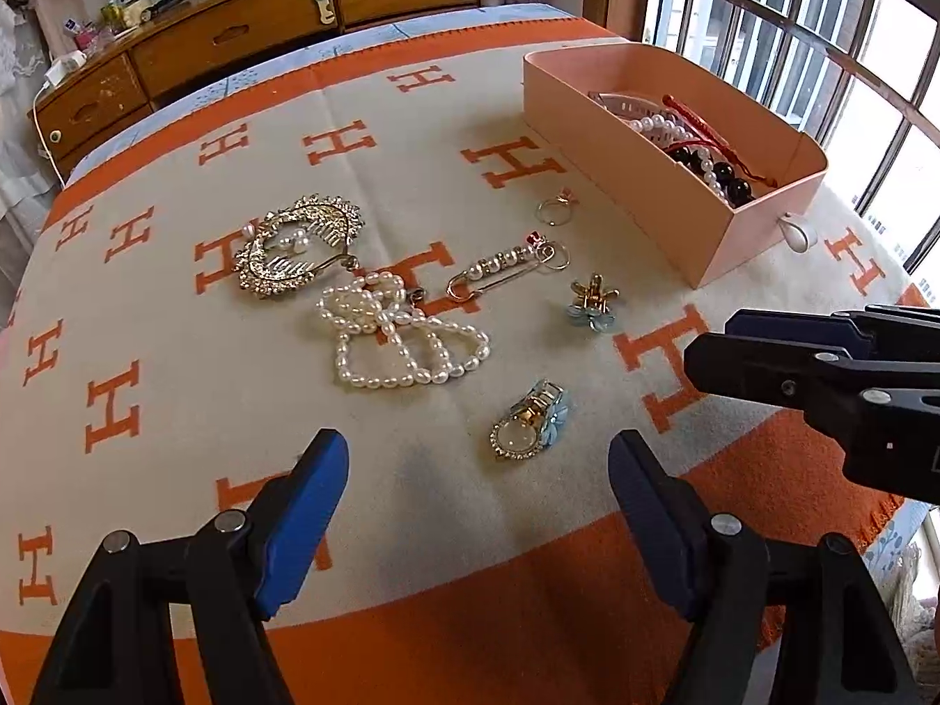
The blue flower clip — real length?
At full length, the blue flower clip measures close to 3.4cm.
What's the spatial distance between the blanket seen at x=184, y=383 and the blue flower clip seen at x=532, y=422?
The 3D distance between the blanket and the blue flower clip comes to 15.9cm.
To pick up the blue flower clip, how wide is it across?
The blue flower clip is roughly 2.0cm across.
